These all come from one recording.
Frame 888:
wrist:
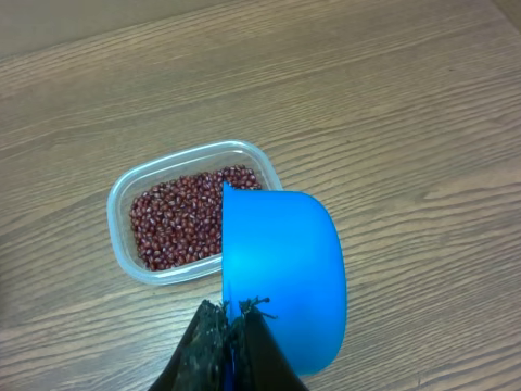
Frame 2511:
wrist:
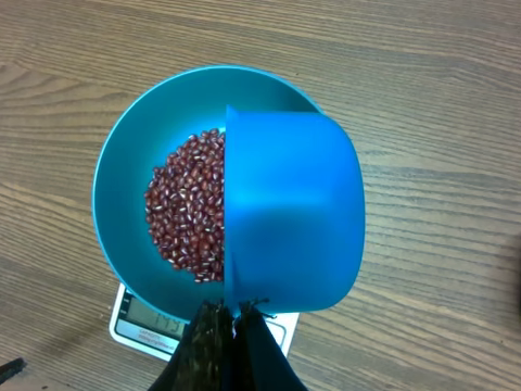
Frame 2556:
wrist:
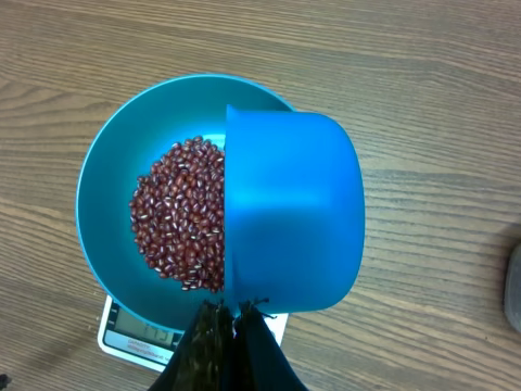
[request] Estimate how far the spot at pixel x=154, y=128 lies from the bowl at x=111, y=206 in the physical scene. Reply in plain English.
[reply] ~6.8 cm
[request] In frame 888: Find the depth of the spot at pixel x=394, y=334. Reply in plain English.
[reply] That's 34.8 cm.
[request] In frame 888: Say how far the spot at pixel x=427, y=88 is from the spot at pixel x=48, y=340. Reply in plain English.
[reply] approx 52.7 cm
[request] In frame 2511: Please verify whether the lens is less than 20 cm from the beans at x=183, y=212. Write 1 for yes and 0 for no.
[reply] 0
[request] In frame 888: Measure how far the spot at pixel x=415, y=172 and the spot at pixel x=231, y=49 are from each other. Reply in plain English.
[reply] Close to 29.2 cm.
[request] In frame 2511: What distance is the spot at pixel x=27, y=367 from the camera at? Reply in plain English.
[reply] Maybe 31.5 cm.
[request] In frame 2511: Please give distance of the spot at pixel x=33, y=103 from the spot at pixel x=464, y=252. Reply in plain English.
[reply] 43.5 cm or so.
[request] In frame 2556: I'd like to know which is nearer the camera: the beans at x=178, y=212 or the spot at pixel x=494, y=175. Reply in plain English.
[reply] Looks like the beans at x=178, y=212.
